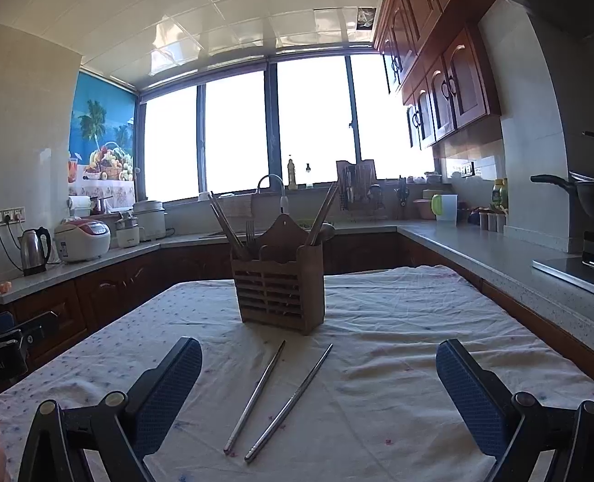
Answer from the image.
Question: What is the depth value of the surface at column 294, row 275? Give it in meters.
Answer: 0.416 m.

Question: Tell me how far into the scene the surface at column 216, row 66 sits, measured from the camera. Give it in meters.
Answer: 2.133 m.

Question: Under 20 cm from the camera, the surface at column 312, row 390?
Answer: No.

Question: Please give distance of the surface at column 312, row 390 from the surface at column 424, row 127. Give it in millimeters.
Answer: 1726 mm.

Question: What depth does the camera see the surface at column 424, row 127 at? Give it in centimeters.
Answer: 153.9 cm.

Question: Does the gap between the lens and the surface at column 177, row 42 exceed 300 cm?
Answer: No.

